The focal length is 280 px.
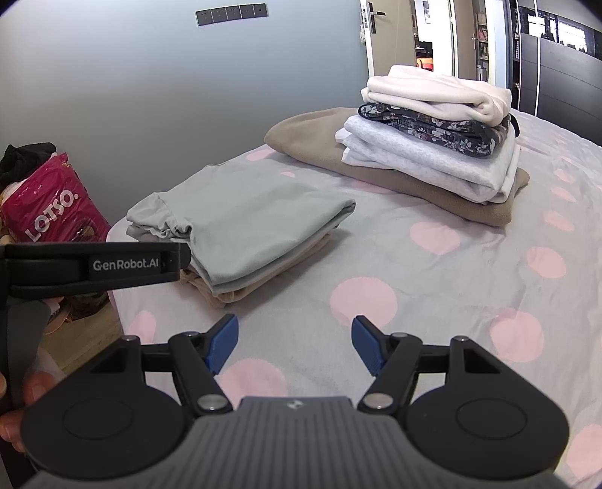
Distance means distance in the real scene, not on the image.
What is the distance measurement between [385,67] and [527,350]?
7.171 feet

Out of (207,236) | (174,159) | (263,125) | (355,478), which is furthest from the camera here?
(263,125)

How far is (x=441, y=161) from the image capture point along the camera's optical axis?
327 millimetres

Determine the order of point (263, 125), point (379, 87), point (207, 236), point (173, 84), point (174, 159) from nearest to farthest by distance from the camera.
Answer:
point (207, 236) → point (379, 87) → point (173, 84) → point (174, 159) → point (263, 125)

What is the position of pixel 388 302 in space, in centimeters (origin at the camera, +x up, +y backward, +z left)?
(-5.2, -28.9, -9.8)

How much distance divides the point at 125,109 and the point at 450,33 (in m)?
3.487

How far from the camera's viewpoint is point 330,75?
1.561m

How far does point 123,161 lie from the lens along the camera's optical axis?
111.6 cm

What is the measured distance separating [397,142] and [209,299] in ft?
1.071

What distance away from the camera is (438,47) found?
2.465 m

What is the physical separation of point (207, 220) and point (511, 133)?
544 mm

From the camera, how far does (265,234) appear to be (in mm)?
315

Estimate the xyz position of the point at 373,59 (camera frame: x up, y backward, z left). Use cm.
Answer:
(137.7, -160.7, -54.7)

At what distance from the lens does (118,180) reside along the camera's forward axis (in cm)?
114.3

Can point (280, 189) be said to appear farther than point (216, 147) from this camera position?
No

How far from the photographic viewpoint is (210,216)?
1.101 ft

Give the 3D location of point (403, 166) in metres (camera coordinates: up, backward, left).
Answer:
(0.129, -0.384, -0.158)

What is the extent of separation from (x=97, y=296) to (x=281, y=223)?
107.7 centimetres

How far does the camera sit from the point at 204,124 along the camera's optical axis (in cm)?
129.1

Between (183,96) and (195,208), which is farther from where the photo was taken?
(183,96)

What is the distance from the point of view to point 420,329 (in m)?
0.257

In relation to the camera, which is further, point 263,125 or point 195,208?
point 263,125

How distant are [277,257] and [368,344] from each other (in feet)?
0.651
